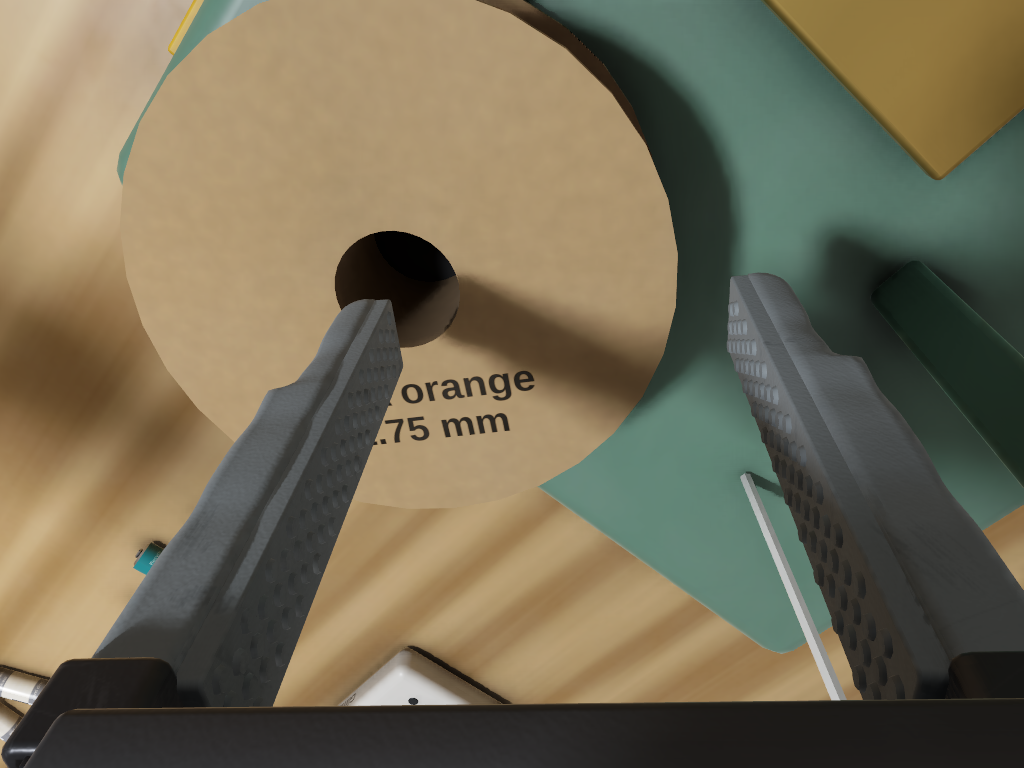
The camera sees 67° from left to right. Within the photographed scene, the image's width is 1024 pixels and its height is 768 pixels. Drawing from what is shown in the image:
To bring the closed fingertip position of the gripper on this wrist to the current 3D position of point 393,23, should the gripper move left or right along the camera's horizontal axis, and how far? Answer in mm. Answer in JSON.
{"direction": "left", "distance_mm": 35}

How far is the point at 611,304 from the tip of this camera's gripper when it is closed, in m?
0.032

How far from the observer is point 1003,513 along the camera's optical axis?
282 mm

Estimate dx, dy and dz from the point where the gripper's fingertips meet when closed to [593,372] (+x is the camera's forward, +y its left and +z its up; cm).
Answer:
(3.7, -1.1, -1.0)

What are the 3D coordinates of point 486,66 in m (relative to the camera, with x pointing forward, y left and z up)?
(0.169, 0.006, 0.069)

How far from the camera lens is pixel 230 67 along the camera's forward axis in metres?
0.172

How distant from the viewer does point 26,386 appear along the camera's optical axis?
0.353 metres

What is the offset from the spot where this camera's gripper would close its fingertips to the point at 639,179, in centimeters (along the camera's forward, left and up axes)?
(1.1, -1.9, 3.4)

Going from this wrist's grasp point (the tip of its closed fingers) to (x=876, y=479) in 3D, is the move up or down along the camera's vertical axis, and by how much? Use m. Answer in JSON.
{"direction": "down", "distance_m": 0.025}

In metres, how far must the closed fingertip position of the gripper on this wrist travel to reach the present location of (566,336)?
0.033

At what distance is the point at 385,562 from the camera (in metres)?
0.393

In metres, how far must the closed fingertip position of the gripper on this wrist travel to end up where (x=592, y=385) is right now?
0.043

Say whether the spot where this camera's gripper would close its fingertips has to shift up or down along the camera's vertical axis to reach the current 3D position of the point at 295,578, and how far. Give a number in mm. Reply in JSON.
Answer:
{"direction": "down", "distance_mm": 39}

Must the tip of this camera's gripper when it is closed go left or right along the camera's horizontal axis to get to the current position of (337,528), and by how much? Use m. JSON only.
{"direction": "left", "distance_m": 0.038}

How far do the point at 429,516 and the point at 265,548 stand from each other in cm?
28.1

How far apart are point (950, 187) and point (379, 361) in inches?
6.95

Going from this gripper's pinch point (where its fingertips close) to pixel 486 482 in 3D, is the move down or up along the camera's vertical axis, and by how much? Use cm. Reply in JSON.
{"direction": "down", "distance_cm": 4.2}

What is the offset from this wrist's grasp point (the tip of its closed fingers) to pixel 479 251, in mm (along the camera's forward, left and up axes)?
(22, 18, 19)

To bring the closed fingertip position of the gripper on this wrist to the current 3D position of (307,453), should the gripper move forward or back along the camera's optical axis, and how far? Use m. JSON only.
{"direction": "back", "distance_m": 0.051}

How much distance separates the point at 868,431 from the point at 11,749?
0.343 ft
